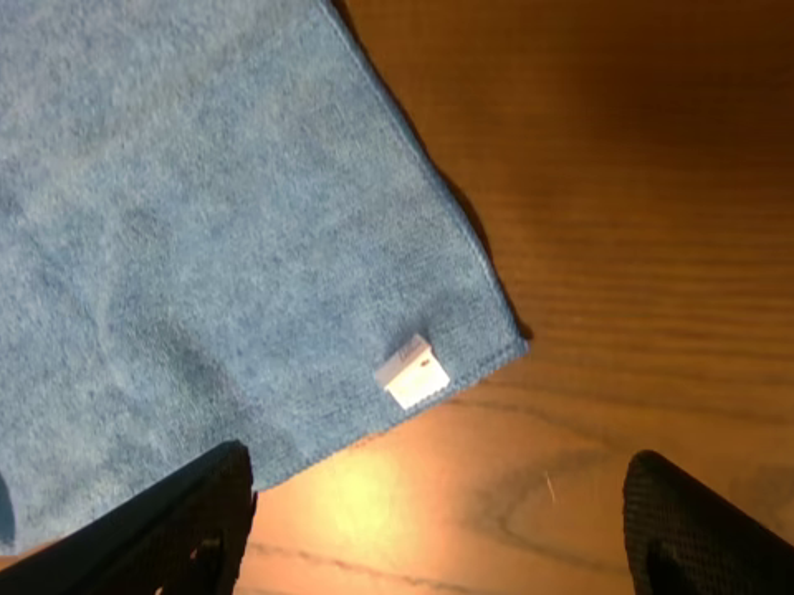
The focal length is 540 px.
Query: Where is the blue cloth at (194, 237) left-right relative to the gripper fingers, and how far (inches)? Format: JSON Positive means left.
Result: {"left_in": 3.7}
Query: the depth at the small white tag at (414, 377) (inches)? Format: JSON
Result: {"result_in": 8.0}
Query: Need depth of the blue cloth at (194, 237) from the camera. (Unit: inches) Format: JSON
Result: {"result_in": 8.0}
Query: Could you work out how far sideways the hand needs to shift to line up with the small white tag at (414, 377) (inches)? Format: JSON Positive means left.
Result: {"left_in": 0.4}
